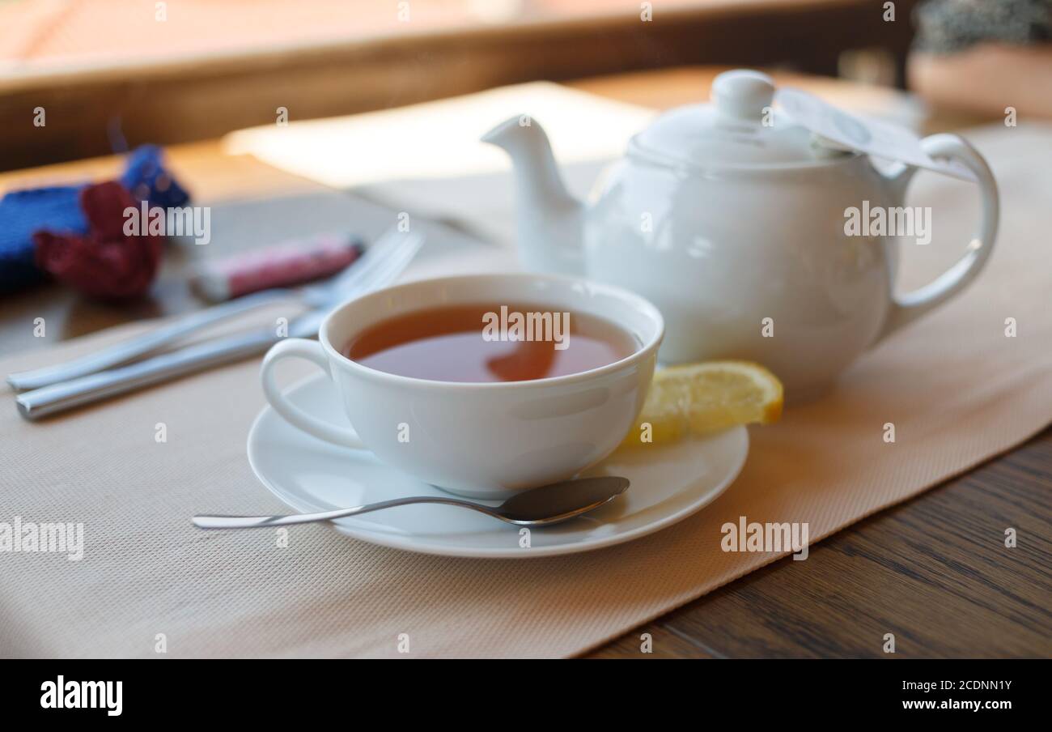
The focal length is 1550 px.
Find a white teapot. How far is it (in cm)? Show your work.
Position in the image: (744, 231)
Opposite edges: (483, 138), (975, 273)
Apparent size = √((975 − 483)² + (273 − 138)²) = 510 px
Actual size ≈ 18.1 cm
Distance from the camera = focal length × actual size ÷ apparent size = 1550 × 18.1 ÷ 510 = 55.0 cm
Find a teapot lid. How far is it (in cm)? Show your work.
Position in the image: (732, 130)
Opposite edges: (634, 137), (848, 151)
Apparent size = √((848 − 634)² + (151 − 137)²) = 214 px
Actual size ≈ 7.7 cm
Distance from the camera = focal length × actual size ÷ apparent size = 1550 × 7.7 ÷ 214 = 55.8 cm
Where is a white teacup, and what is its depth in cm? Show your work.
Position in the image: (480, 413)
Opposite edges: (269, 397), (647, 385)
Apparent size = √((647 − 269)² + (397 − 385)²) = 378 px
Actual size ≈ 11.5 cm
Distance from the camera = focal length × actual size ÷ apparent size = 1550 × 11.5 ÷ 378 = 47.2 cm
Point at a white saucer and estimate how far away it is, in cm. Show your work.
Position in the image: (472, 529)
Opposite edges: (256, 475), (711, 500)
Apparent size = √((711 − 256)² + (500 − 475)²) = 456 px
Actual size ≈ 14.3 cm
Distance from the camera = focal length × actual size ÷ apparent size = 1550 × 14.3 ÷ 456 = 48.6 cm
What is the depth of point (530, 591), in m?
0.454
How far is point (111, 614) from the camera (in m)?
0.442
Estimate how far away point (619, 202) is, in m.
0.566
